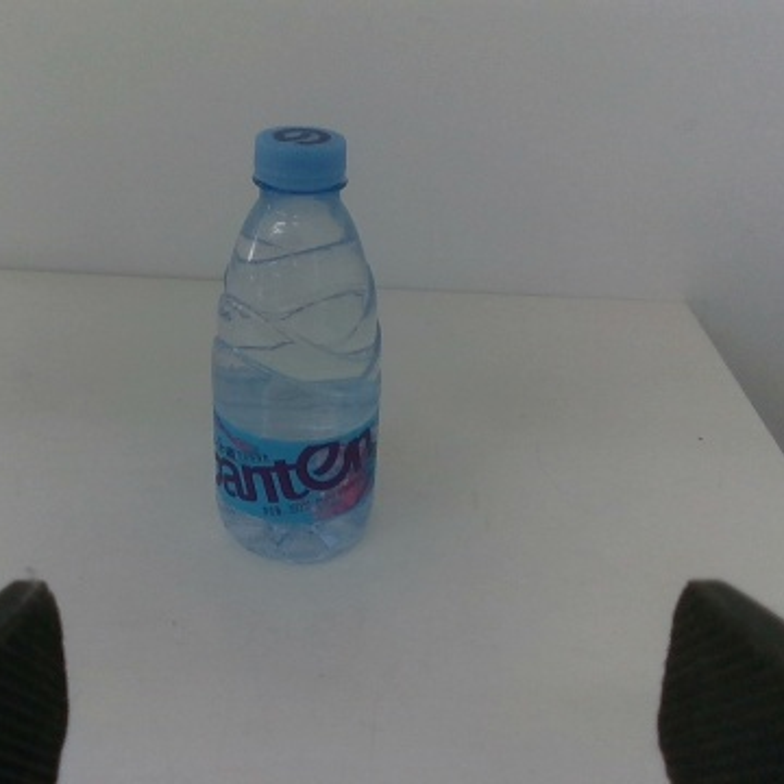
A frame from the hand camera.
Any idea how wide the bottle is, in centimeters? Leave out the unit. 6.1
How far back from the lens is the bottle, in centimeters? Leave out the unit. 34.3
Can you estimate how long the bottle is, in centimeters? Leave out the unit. 16.5
